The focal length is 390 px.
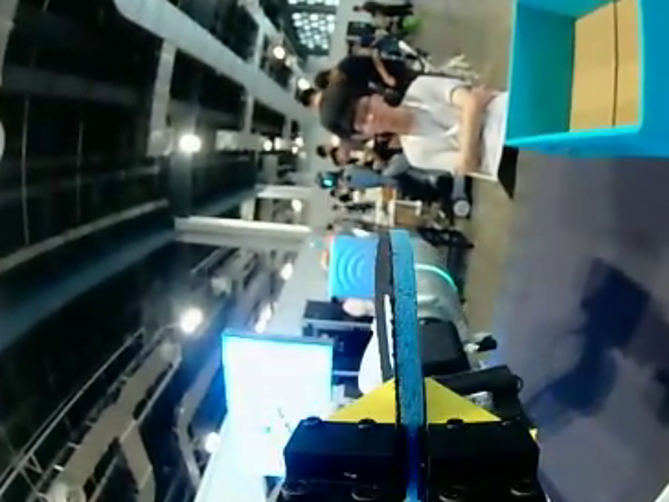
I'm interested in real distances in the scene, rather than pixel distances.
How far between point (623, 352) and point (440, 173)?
3410 millimetres

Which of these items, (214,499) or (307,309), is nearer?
(214,499)

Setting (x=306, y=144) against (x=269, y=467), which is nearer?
(x=269, y=467)

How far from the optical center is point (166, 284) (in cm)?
597.2

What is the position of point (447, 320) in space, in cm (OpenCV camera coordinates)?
(10.9, 6.9, 36.2)

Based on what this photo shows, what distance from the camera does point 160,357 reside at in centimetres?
567.4

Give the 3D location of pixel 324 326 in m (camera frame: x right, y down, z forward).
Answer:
(-0.148, 0.973, 4.976)

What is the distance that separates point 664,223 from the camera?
364 mm

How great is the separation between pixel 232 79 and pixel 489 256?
19.906ft

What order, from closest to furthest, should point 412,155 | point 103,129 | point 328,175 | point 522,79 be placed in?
point 522,79 < point 412,155 < point 328,175 < point 103,129

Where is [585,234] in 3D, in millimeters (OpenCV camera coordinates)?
(423, -26, 559)

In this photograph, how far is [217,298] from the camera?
284.29 inches

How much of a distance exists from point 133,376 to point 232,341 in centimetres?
396.0

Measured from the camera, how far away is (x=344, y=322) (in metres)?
5.103

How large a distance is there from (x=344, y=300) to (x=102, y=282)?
343.3cm

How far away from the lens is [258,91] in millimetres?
7275

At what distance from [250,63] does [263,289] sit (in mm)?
4484

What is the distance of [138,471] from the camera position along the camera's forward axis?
4.597m

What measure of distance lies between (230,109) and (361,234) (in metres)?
5.149

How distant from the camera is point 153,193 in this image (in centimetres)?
570.9

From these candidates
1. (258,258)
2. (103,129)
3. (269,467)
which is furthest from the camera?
(258,258)

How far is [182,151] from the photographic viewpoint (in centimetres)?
621.0

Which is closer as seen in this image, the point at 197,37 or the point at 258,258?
the point at 197,37
